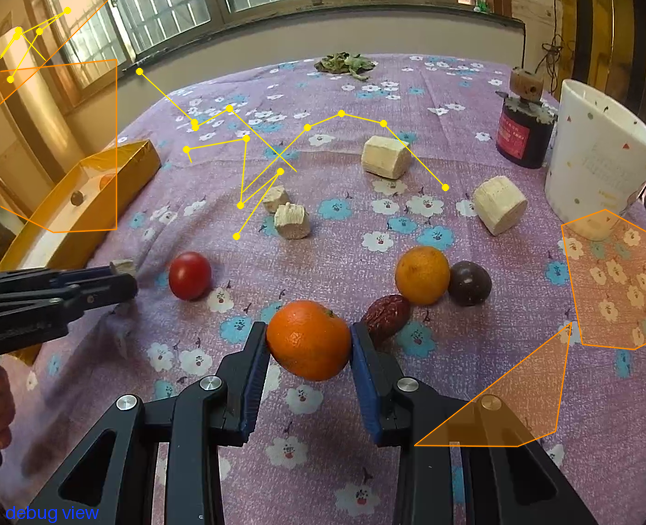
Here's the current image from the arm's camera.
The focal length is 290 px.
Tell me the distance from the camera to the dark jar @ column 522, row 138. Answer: 7.8 in
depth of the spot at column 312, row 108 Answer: 13.4 in
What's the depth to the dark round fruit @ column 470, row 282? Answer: 5.4 in
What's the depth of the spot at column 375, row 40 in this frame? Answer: 35.9 in
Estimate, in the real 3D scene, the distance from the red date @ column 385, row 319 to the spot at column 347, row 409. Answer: 2.0 in
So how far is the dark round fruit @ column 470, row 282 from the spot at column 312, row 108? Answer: 12.1 in
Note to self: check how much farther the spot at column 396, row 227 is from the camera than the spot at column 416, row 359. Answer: 2.2 in
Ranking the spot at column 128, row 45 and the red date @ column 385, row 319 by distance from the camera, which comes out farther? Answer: the spot at column 128, row 45
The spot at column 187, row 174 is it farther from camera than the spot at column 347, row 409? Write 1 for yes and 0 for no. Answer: 1
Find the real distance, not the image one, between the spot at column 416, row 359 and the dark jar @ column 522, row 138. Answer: 8.7 in
